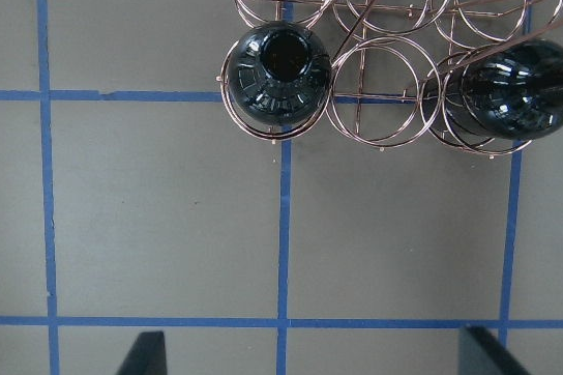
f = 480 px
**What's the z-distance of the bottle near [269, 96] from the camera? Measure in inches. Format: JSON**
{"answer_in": 12.2}

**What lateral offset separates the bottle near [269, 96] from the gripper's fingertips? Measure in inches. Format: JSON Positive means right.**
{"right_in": -0.6}

